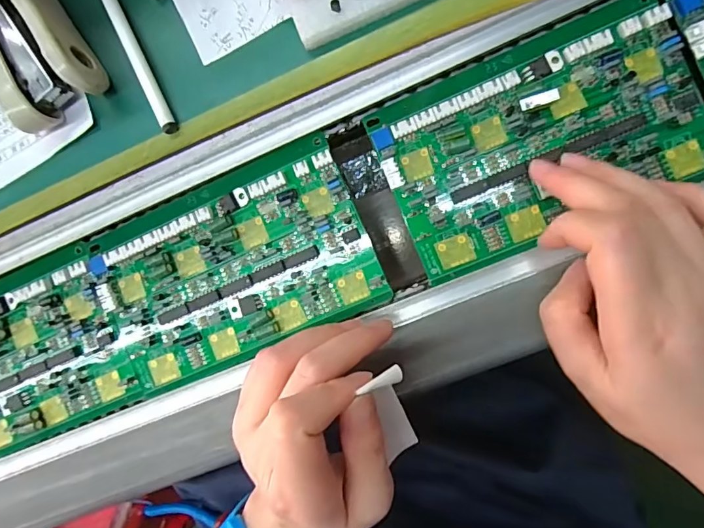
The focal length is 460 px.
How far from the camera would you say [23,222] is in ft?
0.86

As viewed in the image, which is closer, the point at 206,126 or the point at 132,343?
the point at 206,126

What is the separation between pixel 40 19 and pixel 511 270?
270 mm

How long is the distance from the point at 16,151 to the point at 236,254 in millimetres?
142

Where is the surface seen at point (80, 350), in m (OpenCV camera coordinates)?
(-0.160, 0.050, 0.277)

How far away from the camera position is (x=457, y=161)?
0.24 metres

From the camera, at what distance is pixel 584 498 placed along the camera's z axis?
35.9 cm

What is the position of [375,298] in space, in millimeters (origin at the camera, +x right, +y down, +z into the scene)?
(13, 18, 250)

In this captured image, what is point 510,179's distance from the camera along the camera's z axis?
236 mm

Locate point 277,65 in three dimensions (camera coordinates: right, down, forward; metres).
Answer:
(-0.040, -0.107, 0.243)

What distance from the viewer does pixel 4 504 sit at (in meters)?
0.28

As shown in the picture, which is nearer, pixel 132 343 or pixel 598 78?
pixel 598 78

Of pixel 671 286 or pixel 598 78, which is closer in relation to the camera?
pixel 671 286

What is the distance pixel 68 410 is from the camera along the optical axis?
10.99 inches

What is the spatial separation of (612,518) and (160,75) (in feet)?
1.42

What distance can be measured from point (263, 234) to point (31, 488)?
0.20 m

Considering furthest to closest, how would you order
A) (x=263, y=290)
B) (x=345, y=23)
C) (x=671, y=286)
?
(x=263, y=290) > (x=345, y=23) > (x=671, y=286)

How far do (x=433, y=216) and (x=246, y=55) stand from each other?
0.13 metres

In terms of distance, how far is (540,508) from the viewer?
35.4 cm

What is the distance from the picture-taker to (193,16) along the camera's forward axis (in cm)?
24.5

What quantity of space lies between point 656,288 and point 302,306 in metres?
0.16

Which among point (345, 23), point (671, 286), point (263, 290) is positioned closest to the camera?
point (671, 286)

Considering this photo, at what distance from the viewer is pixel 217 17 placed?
24.4 cm
